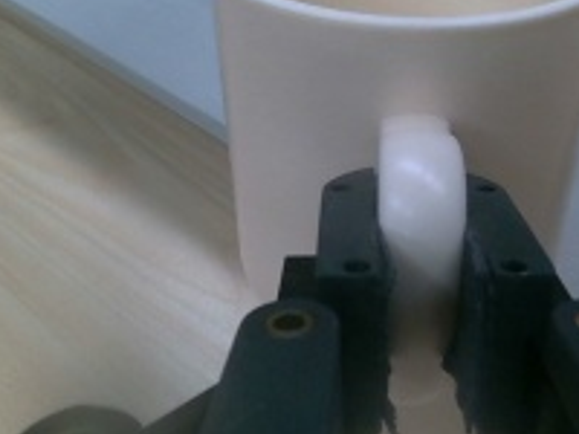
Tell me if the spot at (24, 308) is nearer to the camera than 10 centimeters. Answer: no
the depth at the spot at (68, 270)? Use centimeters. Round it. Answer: 24
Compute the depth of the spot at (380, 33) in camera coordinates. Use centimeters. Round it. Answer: 9
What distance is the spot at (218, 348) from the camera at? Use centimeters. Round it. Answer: 21
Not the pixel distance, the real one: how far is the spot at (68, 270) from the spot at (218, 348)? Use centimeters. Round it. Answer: 7
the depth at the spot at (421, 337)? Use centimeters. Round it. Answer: 9
